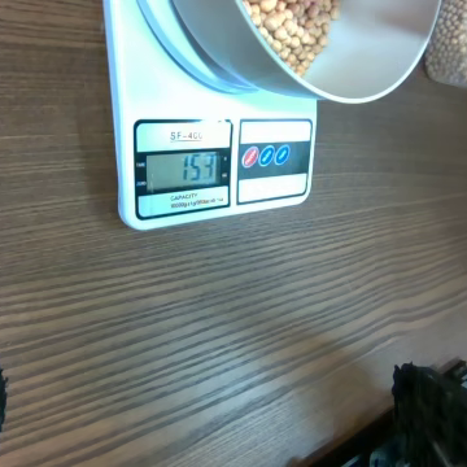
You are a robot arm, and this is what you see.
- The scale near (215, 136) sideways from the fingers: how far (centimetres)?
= right 0.4
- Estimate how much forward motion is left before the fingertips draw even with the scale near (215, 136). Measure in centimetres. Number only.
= 18.3
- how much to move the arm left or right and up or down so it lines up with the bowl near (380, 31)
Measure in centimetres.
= right 9.9, up 7.1
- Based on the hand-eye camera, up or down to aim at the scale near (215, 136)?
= up
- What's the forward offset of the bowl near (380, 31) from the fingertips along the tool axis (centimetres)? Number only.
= 19.9
